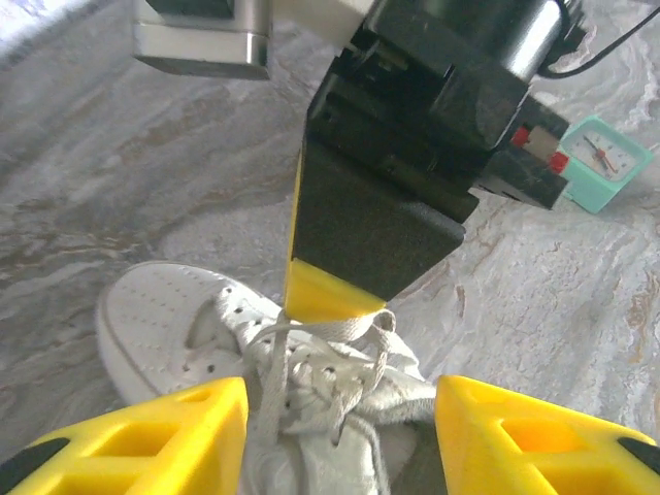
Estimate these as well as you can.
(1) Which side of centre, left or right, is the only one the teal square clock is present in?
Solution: Right
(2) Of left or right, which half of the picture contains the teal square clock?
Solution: Right
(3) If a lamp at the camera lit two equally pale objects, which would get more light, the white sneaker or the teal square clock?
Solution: The white sneaker
